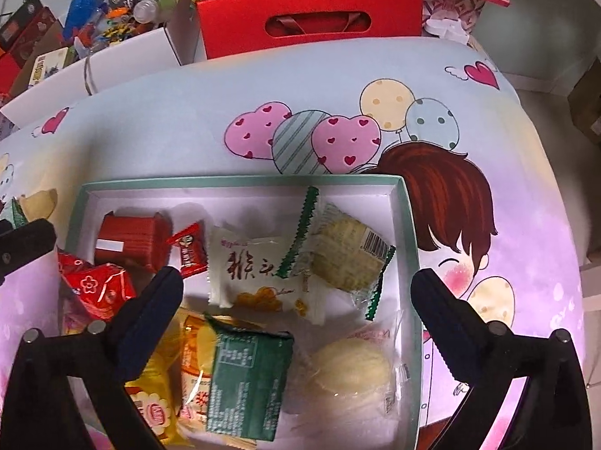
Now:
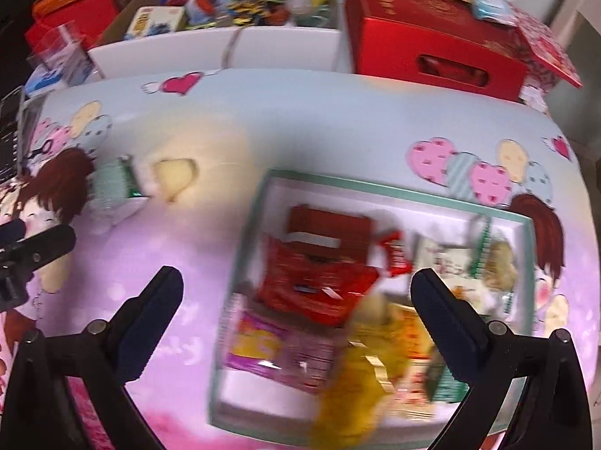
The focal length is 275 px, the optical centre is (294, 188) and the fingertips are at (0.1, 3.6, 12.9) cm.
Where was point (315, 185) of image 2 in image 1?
[119, 191]
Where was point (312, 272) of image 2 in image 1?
[79, 278]
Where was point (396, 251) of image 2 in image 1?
[184, 249]
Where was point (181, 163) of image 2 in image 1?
[41, 195]
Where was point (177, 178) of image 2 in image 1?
[38, 208]
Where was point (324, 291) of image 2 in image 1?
[87, 294]
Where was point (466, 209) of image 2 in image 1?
[280, 183]
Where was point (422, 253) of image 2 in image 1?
[216, 248]
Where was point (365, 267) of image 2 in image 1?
[121, 269]
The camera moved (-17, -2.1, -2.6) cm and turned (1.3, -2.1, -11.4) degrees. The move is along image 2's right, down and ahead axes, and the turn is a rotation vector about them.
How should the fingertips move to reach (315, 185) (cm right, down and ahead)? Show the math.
Same point in image 1: (119, 191)
Lens distortion: too large to triangulate
Depth ≈ 24.9 cm
Right of the camera = (x − centre x) × depth / focal length = (315 − 294) × 24.9 / 275 = 1.9 cm
Down from the camera = (y − centre y) × depth / focal length = (185 − 188) × 24.9 / 275 = -0.3 cm
From the fingertips = (right, down, depth) − fingertips = (1.9, -0.3, 24.9) − (0.1, 3.6, 12.9) = (1.8, -3.9, 12.0) cm
Would the fingertips close on that exact spot? no
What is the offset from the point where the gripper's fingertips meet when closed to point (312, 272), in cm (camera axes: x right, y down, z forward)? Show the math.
Same point in image 1: (79, 278)
Lens distortion: too large to triangulate
Depth ≈ 17.3 cm
Right of the camera ≈ 1.2 cm
Down from the camera ≈ 5.5 cm
From the fingertips = (right, down, depth) − fingertips = (1.2, 5.5, 17.3) − (0.1, 3.6, 12.9) = (1.1, 1.9, 4.4) cm
Would the fingertips close on that exact spot? no
